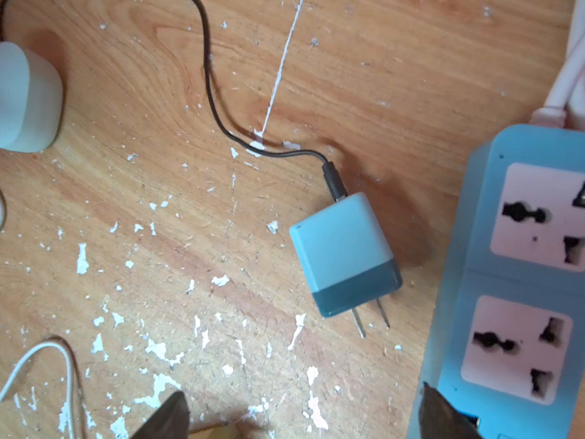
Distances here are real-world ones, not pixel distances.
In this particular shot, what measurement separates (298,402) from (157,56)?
209mm

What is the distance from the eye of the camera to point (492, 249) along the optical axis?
11.7 centimetres

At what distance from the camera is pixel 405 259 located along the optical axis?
0.505 feet

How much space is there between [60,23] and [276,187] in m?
0.18

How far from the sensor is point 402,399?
15.4 cm

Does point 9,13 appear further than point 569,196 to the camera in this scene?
Yes

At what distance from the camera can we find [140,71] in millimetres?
200

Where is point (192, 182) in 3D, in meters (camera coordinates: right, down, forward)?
(-0.060, -0.020, 0.189)

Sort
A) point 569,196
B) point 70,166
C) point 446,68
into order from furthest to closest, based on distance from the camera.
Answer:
point 70,166, point 446,68, point 569,196

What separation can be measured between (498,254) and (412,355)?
67 mm

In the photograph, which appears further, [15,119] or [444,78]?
[15,119]

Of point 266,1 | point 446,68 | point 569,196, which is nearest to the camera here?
point 569,196

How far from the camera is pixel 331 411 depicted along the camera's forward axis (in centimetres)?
16.4

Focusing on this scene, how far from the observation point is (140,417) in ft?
0.65

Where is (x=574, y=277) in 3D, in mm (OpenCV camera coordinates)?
(106, 21, 110)

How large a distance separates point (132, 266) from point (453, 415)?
0.626 ft

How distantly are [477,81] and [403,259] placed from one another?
0.09 meters

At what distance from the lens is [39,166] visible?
0.729 feet

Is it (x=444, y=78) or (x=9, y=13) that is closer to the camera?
(x=444, y=78)

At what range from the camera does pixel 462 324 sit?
12.0 centimetres

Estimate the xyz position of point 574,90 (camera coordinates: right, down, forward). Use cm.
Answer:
(12.2, -5.2, 12.9)

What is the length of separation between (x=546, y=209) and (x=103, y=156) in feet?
0.79

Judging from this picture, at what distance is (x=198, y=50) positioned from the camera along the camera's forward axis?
0.19 meters
